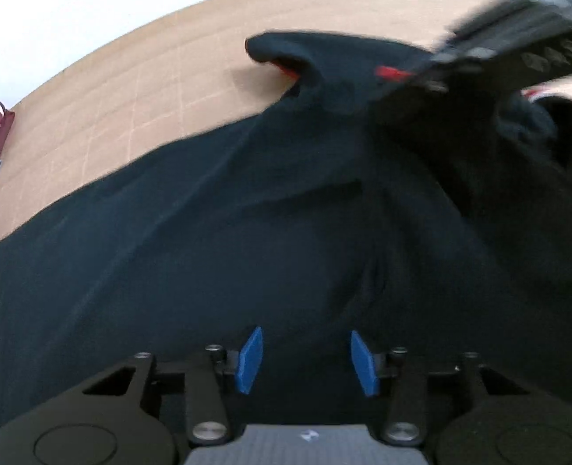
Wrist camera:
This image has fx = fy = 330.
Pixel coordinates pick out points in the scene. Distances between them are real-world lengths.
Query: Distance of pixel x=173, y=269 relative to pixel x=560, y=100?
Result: 363 mm.
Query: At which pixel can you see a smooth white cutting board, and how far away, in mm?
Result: Not found.
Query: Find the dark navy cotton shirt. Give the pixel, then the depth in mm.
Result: x=267, y=228, 230 mm
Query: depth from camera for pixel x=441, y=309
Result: 179 mm.
